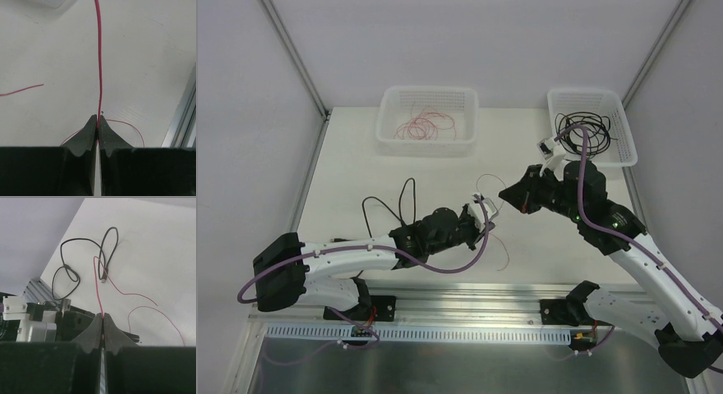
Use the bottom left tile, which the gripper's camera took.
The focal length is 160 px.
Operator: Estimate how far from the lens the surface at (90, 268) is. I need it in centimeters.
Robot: The surface at (90, 268) sits about 59.1 centimeters away.
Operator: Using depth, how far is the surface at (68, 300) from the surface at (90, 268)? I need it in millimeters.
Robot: Close to 394 millimeters.
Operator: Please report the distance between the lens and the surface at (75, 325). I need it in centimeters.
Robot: I'd estimate 19.9 centimeters.
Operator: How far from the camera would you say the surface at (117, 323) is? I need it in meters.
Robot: Depth: 0.472 meters.
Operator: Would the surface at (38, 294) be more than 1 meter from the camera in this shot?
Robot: No.
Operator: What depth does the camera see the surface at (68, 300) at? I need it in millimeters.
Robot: Its depth is about 212 millimeters.
